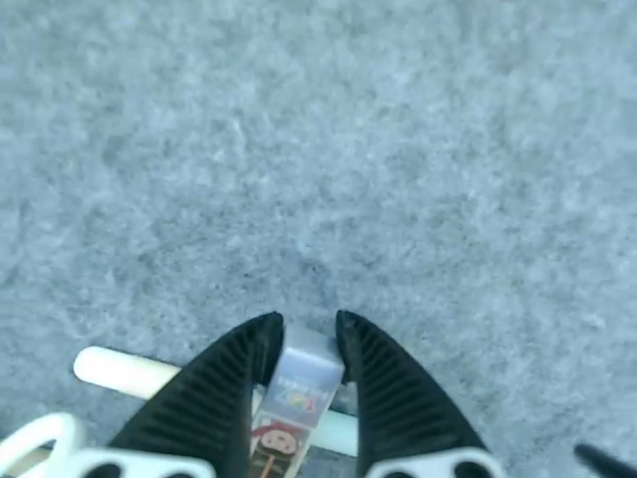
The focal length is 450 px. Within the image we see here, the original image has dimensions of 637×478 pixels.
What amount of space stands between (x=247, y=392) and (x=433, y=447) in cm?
4.0

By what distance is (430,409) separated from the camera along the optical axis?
0.297ft

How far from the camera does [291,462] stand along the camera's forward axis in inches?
4.91

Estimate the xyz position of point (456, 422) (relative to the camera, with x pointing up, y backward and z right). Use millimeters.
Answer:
(-35, -87, 24)

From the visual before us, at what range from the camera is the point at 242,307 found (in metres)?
0.152

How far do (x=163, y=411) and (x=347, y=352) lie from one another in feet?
0.150

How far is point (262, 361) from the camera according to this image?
11.2 cm

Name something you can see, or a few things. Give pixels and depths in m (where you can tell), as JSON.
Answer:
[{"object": "white pen", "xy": [110, 369]}, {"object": "small eraser", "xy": [300, 382], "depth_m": 0.117}]

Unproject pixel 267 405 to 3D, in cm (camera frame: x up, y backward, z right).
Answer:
(-4.4, -11.8, -1.7)

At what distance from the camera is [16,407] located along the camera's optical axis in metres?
0.169

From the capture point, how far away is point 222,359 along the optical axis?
10.5 centimetres

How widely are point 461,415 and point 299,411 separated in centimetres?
4.7

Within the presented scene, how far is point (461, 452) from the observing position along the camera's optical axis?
76 mm

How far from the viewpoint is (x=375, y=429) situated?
85 mm
